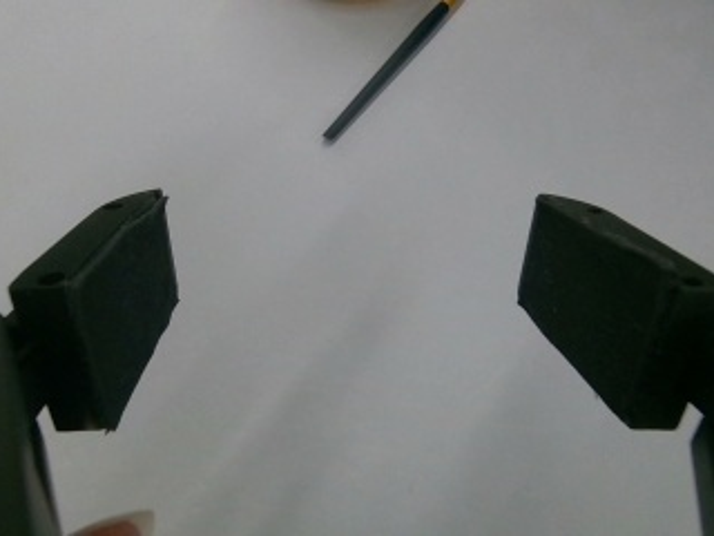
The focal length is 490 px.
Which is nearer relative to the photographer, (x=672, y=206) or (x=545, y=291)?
(x=545, y=291)

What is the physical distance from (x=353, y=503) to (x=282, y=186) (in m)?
0.131

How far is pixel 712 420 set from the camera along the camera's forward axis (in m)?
0.074

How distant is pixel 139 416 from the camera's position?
169mm

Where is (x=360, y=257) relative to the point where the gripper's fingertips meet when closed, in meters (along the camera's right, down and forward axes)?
(0.004, 0.000, 0.094)

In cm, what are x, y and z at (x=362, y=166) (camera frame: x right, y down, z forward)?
(0.2, -4.6, 22.2)

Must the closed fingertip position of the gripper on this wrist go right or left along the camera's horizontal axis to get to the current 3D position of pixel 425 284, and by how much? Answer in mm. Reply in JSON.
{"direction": "right", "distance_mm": 31}

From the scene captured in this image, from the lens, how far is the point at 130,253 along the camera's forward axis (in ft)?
0.277

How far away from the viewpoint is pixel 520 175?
22.6 centimetres

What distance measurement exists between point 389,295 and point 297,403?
0.181 feet

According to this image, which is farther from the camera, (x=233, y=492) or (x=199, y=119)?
(x=199, y=119)

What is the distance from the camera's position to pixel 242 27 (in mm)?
255

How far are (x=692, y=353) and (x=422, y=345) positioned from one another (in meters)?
0.114

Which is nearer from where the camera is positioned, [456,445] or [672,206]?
[456,445]

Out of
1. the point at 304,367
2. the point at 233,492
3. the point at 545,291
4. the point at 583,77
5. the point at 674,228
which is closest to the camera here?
the point at 545,291

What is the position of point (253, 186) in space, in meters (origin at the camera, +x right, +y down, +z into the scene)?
(-0.046, -0.036, 0.213)

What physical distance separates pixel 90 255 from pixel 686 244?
0.763 feet

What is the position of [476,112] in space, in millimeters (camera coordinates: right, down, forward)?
(57, -75, 240)

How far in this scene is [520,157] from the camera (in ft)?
0.756

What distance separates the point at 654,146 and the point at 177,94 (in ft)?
0.760

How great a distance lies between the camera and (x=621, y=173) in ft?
0.758

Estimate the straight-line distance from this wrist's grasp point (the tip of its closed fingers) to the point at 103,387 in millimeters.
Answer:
55

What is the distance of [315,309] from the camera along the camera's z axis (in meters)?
0.191

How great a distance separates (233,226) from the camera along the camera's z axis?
0.669 feet

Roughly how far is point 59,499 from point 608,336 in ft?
0.565

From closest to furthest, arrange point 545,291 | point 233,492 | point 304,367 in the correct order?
point 545,291 → point 233,492 → point 304,367

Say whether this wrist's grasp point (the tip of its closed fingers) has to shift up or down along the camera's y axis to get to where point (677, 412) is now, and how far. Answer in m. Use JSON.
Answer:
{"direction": "down", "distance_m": 0.028}
